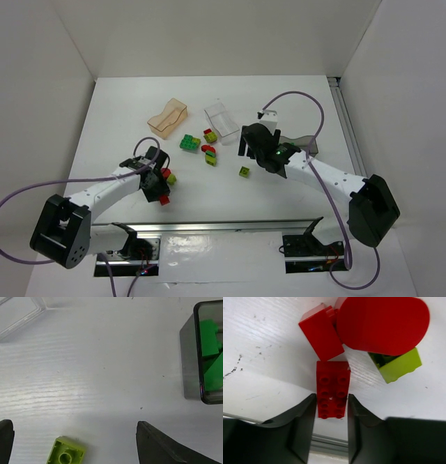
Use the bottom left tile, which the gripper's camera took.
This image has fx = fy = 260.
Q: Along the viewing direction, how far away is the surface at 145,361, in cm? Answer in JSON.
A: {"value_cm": 27.2}
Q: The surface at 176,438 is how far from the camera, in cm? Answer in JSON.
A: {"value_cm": 26.5}
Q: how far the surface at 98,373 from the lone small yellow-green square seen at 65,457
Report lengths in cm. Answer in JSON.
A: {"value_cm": 9.4}
